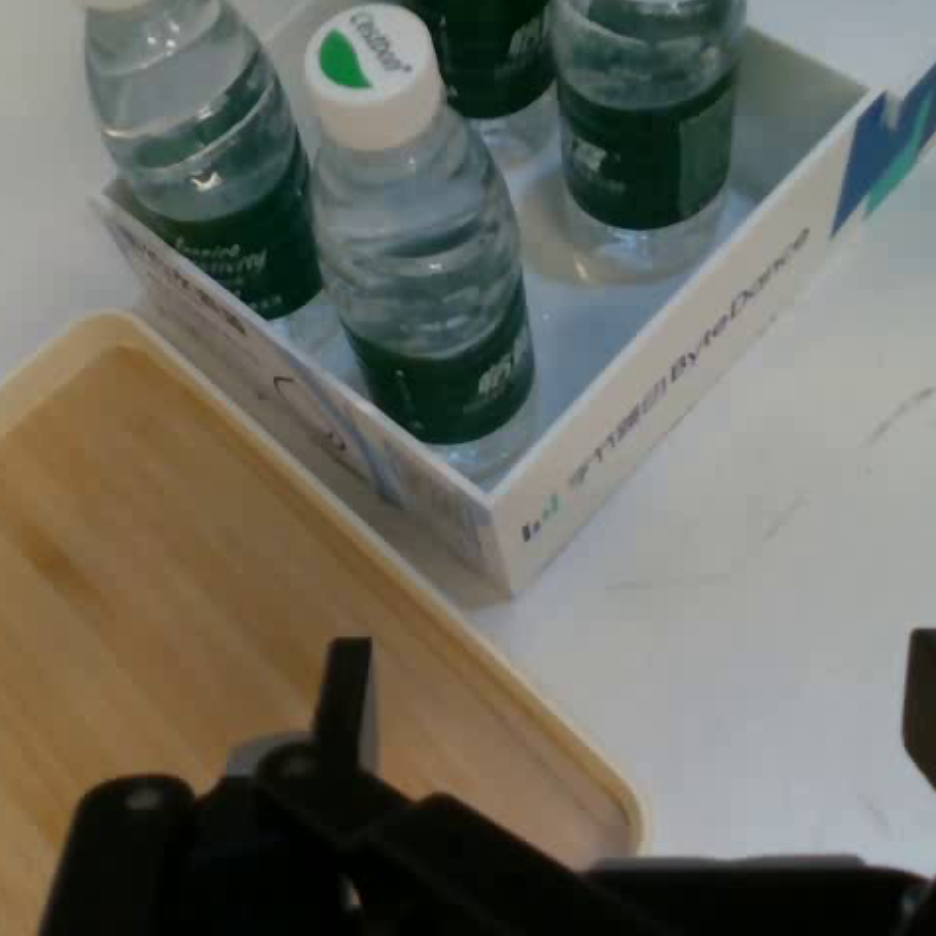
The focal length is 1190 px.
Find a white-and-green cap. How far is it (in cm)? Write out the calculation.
Position in the image: (373, 79)
Edge pixels: (311, 93), (436, 62)
Size in pixels = sqrt((436 - 311)^2 + (93 - 62)^2) = 129 px
Physical size: about 3.1 cm
Distance from the camera = focal length * physical size / size in pixels = 1190 * 3.1 / 129 = 28.6 cm
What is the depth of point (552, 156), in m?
0.495
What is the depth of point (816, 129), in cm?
43.3
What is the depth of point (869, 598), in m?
0.395
